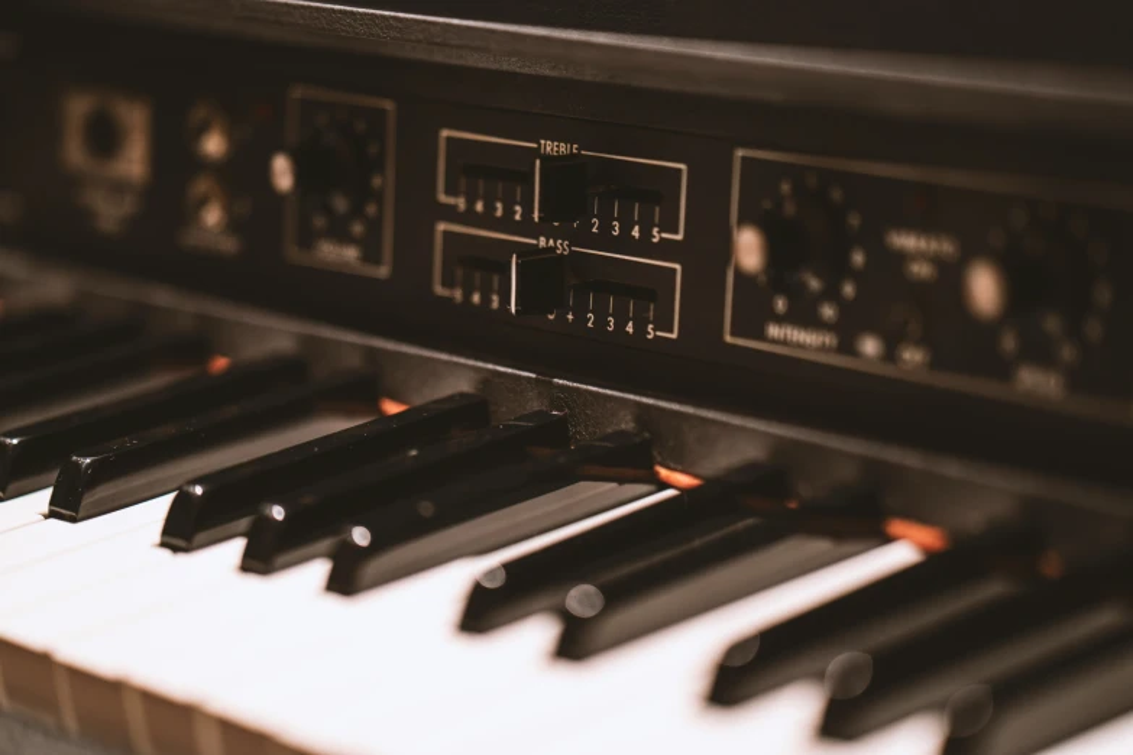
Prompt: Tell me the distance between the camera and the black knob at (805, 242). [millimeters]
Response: 536 mm.

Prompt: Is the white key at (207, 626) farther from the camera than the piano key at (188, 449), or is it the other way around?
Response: The piano key.

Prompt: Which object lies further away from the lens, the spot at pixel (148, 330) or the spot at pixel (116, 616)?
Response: The spot at pixel (148, 330).

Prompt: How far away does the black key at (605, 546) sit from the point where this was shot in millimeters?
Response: 527 mm.

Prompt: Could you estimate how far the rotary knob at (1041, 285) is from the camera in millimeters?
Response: 493 mm.

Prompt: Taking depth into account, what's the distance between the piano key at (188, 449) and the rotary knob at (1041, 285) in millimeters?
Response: 233 mm.

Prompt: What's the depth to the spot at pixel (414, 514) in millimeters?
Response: 541 mm.

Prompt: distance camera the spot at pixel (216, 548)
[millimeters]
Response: 555 mm.

